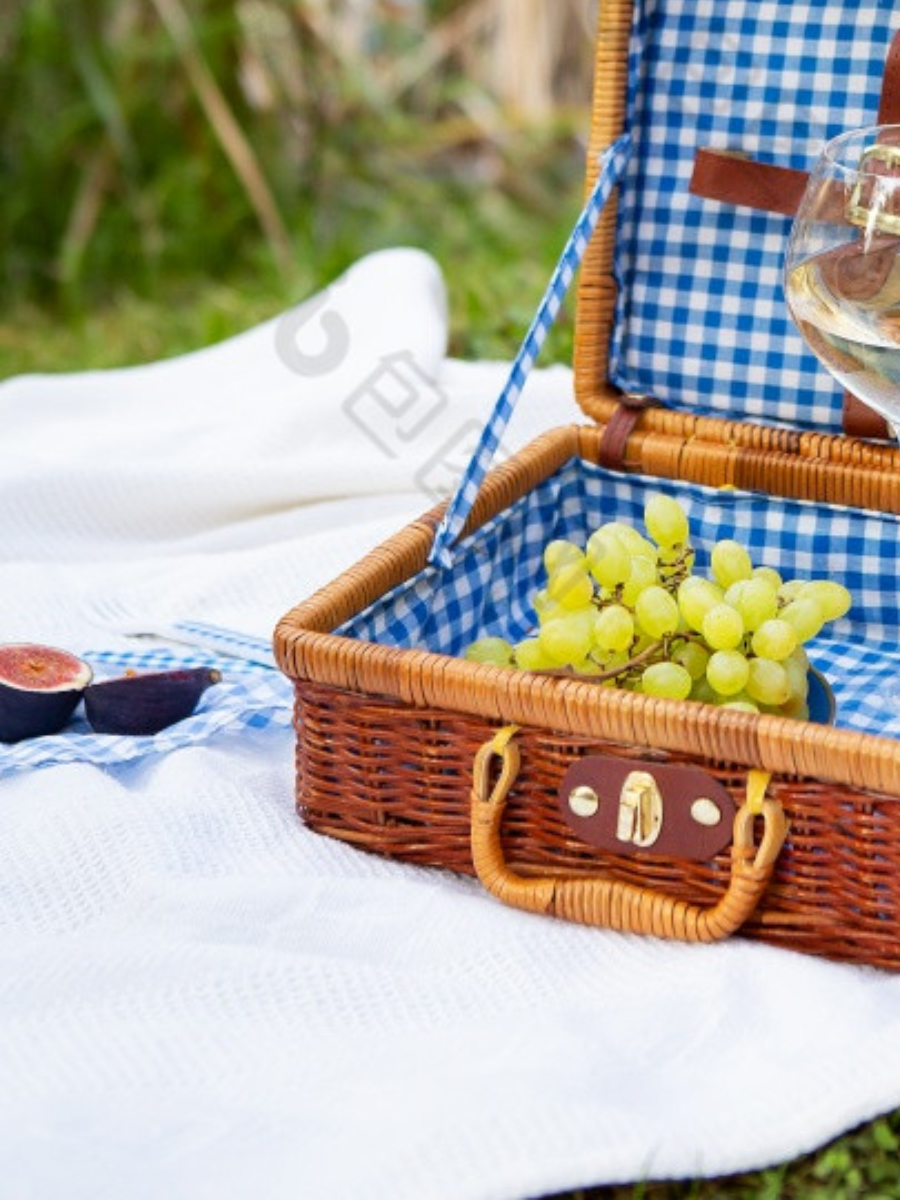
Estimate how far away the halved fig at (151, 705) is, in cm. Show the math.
Opposite edges: (83, 693), (218, 682)
Actual size: about 5.3 cm
Apparent size = sqrt((218 - 83)^2 + (693 - 682)^2) = 135 px
Focal length: about 5080 px
Depth = focal length * actual size / apparent size = 5080 * 5.3 / 135 = 199.4 cm
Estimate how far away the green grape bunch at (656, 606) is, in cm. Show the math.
Opposite edges: (466, 645), (833, 714)
Actual size: about 14.0 cm
Apparent size = sqrt((833 - 466)^2 + (714 - 645)^2) = 373 px
Depth = focal length * actual size / apparent size = 5080 * 14.0 / 373 = 190.7 cm
